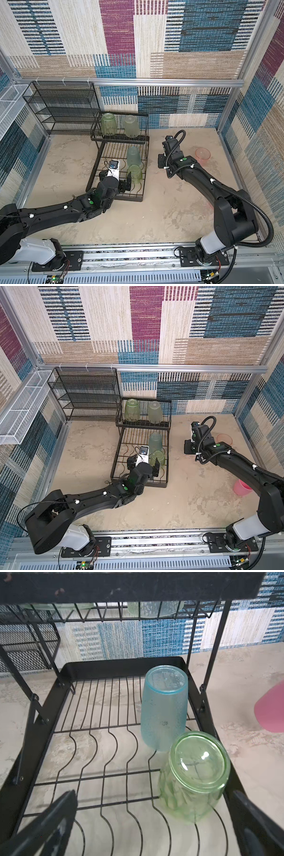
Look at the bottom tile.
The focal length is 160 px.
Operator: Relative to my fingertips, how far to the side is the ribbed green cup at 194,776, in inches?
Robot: Right by 1.7 in
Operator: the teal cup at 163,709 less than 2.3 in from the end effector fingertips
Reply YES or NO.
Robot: NO
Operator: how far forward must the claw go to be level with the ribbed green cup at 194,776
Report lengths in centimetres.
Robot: Approximately 5.0 cm
